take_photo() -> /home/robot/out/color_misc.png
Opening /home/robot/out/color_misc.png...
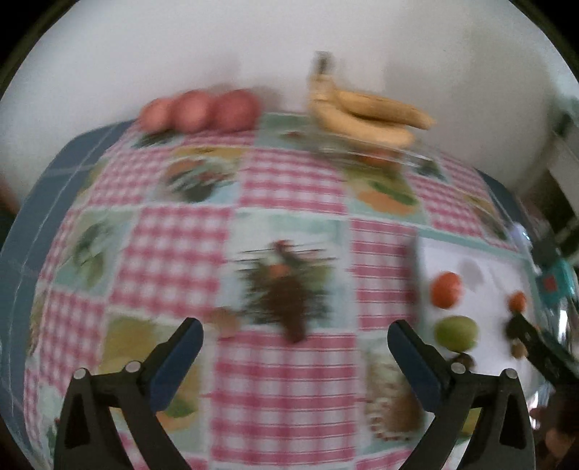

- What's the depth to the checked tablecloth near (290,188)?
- 25.0 cm
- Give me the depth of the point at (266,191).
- 24.5 cm
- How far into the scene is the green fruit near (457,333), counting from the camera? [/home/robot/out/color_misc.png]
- 15.5 cm
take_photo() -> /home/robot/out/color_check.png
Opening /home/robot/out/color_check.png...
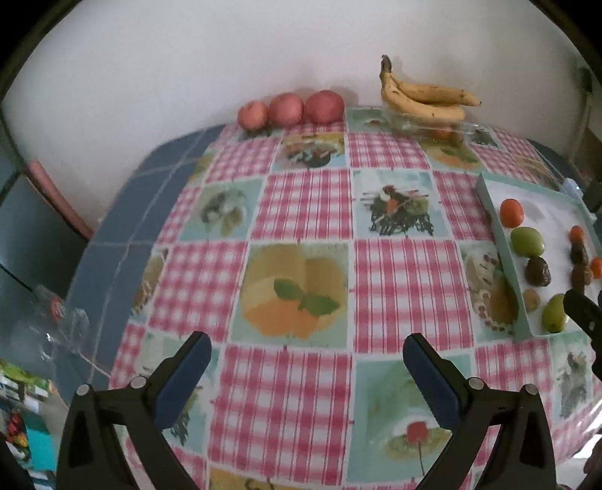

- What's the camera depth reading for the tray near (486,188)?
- 22.1 cm
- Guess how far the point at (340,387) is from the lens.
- 17.6 cm
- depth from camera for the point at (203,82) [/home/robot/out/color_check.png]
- 39.6 cm
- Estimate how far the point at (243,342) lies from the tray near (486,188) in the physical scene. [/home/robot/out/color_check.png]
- 34.4 cm
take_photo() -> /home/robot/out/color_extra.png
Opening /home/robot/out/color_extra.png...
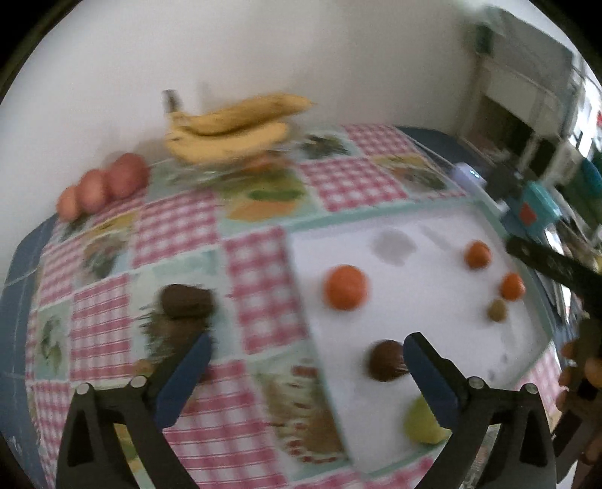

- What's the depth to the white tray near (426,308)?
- 20.4 cm
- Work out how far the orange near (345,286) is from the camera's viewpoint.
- 18.2 cm
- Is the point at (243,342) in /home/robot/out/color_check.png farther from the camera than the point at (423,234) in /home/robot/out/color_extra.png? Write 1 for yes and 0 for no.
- 0
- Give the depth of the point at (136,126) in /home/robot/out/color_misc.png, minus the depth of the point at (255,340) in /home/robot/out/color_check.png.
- 10.9 cm
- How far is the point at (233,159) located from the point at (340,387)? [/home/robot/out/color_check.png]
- 38.9 cm
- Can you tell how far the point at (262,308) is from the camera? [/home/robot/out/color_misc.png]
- 18.6 cm
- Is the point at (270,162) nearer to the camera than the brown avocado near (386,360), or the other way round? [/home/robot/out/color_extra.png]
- the brown avocado near (386,360)
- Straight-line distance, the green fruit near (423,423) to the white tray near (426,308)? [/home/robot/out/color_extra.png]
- 11.3 cm
